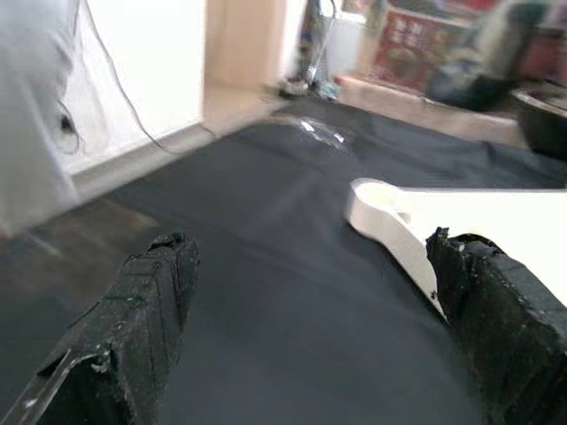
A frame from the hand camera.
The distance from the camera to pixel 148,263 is 0.080 m.
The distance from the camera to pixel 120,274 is 0.075 m.
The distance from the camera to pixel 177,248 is 0.090 m.
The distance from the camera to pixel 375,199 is 0.317 m.
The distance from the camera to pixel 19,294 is 0.198 m.
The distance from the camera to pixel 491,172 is 0.506 m.
